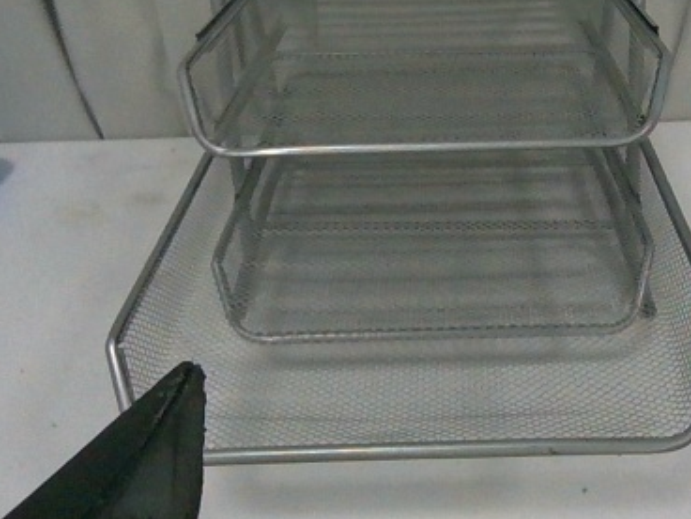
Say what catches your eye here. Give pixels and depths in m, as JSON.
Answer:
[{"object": "rack", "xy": [430, 141], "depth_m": 0.362}]

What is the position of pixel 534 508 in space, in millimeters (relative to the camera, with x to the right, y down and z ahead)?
(95, 125, 379)

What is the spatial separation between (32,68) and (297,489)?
49.3cm

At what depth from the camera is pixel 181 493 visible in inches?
3.75

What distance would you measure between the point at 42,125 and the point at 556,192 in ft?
1.61

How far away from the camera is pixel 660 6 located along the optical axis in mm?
629

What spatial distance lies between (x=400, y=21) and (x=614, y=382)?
43.9 cm

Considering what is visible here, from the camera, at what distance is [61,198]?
2.213 ft

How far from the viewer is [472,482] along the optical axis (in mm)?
396

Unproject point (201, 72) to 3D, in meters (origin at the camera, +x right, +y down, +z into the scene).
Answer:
(-0.081, -0.107, 0.428)

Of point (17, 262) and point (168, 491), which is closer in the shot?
point (168, 491)

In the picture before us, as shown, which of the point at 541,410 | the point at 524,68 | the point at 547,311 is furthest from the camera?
the point at 524,68

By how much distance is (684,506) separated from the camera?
0.37m

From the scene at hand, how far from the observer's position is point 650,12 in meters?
0.64

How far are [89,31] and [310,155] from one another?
39.7 centimetres

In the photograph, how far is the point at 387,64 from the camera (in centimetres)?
66.2

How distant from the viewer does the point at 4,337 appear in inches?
21.00

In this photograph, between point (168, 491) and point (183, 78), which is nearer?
point (168, 491)
